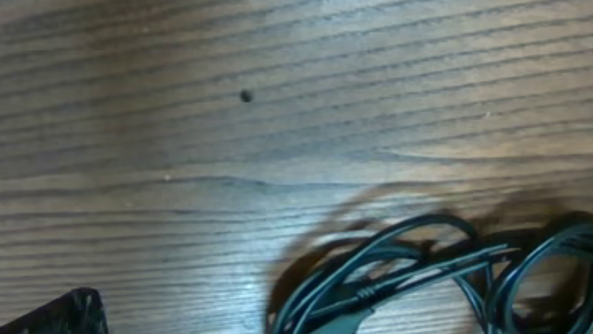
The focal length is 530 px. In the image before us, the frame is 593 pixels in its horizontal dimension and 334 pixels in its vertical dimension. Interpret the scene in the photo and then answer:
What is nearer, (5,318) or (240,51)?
(240,51)

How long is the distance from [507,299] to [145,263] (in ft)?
0.542

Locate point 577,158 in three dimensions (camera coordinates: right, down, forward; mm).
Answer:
(130, -4, 229)

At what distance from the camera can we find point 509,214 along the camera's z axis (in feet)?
0.783

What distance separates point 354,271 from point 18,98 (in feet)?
0.496

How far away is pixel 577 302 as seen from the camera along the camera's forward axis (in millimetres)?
263

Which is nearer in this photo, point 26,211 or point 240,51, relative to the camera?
point 240,51

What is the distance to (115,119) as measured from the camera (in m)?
0.211

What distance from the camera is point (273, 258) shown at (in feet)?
0.785

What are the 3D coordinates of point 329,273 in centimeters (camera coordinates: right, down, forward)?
(1.6, 4.7, 23.9)

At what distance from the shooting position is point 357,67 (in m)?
0.207

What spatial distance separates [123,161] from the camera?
217 millimetres

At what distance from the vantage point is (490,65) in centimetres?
20.9

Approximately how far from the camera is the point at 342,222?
0.770 feet

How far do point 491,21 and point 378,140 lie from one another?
2.65 inches

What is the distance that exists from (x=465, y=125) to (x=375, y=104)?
0.042 m

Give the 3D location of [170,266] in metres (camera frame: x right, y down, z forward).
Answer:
(-0.052, 0.042, 0.238)

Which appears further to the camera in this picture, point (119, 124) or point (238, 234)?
point (238, 234)

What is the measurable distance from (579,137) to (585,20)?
0.174ft

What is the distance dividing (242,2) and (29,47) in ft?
0.250

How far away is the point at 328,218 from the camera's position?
233mm
